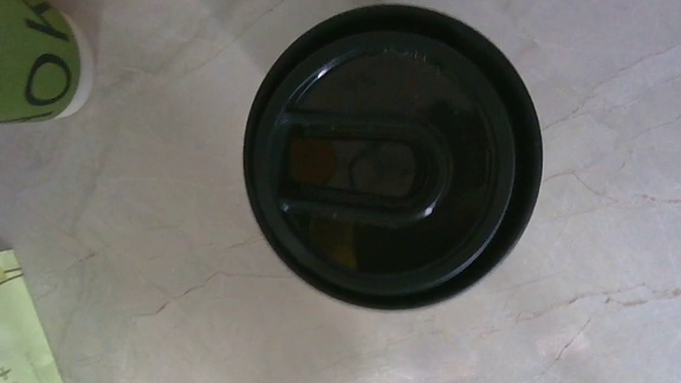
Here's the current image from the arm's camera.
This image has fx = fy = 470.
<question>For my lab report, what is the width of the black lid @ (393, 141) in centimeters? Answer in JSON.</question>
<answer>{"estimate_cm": 8.4}</answer>
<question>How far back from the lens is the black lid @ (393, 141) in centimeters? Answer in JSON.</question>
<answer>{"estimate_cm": 12.5}</answer>
